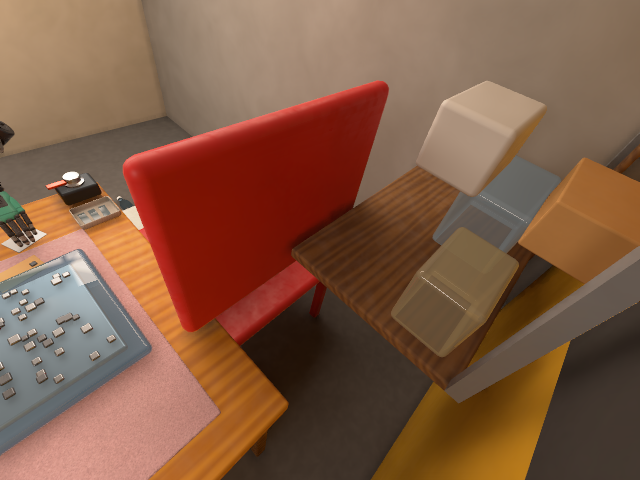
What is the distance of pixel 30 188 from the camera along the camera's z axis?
222.1 centimetres

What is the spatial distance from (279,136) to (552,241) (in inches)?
24.45

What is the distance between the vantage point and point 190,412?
2.625 feet

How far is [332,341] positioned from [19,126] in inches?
112.22

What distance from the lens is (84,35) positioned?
2.320 m

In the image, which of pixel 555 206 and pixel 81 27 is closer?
pixel 555 206

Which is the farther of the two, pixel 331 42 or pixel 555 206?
pixel 331 42

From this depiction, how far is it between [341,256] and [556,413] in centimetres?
64.1

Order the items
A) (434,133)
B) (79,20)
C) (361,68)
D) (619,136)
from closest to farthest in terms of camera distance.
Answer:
1. (434,133)
2. (619,136)
3. (361,68)
4. (79,20)

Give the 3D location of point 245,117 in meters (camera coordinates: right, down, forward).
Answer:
(-0.542, -0.891, 2.232)

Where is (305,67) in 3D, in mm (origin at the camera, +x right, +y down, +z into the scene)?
(-78, -926, 1648)

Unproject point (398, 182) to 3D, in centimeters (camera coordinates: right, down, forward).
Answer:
(34.1, -25.0, 133.5)

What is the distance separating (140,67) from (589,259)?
3.375m

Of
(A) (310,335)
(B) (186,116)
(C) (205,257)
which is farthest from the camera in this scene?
(B) (186,116)

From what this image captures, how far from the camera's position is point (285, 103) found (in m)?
1.882

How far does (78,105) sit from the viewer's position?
2.550 metres

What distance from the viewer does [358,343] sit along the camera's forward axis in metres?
1.814

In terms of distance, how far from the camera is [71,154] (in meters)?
2.531

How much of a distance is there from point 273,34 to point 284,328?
1.657m

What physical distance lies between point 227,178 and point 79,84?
2.779 metres

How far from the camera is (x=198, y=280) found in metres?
0.764

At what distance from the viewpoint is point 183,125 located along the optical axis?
2988mm

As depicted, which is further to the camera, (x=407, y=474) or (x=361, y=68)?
(x=361, y=68)
